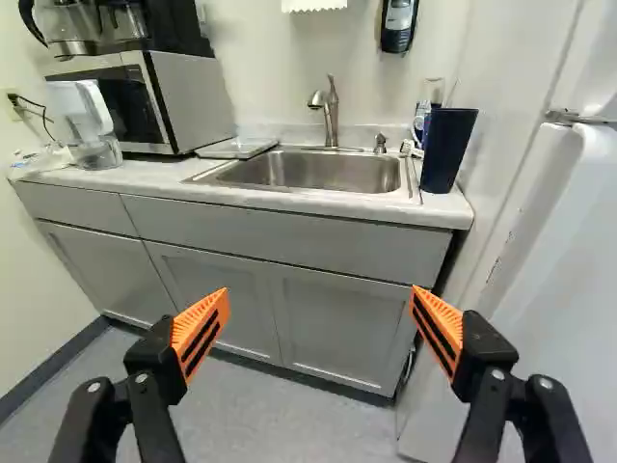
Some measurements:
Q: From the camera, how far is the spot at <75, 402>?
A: The scene depth at the spot at <75, 402> is 9.2 centimeters.
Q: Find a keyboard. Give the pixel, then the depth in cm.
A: I don't see any keyboard in this image.
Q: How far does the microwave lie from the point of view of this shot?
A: In this image, the depth of the microwave is roughly 70.6 centimeters.
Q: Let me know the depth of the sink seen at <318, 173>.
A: The distance between the lens and the sink seen at <318, 173> is 93.5 centimeters.
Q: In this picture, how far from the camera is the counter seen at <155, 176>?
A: Relative to the camera, the counter seen at <155, 176> sits at a depth of 69.6 centimeters.
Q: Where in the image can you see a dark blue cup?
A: <448, 149>
